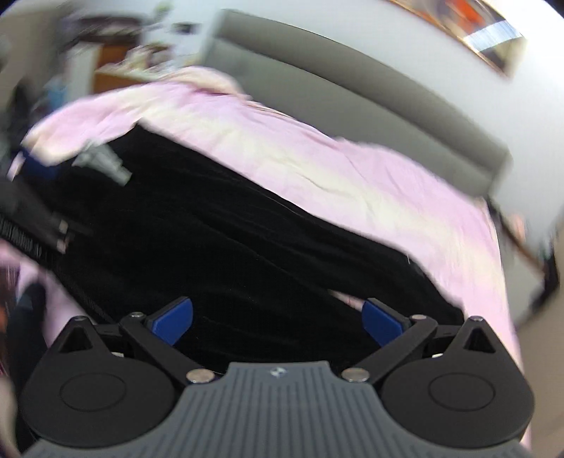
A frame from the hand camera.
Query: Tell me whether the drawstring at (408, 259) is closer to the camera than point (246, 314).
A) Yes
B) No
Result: B
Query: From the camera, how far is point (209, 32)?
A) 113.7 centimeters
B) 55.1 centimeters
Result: A
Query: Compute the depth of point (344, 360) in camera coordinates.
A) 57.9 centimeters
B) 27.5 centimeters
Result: B
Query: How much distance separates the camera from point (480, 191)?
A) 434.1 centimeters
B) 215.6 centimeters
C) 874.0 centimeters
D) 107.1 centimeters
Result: D
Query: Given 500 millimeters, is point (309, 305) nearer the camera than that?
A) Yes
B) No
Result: A
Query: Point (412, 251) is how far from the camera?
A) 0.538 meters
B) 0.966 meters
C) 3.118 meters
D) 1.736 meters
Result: A
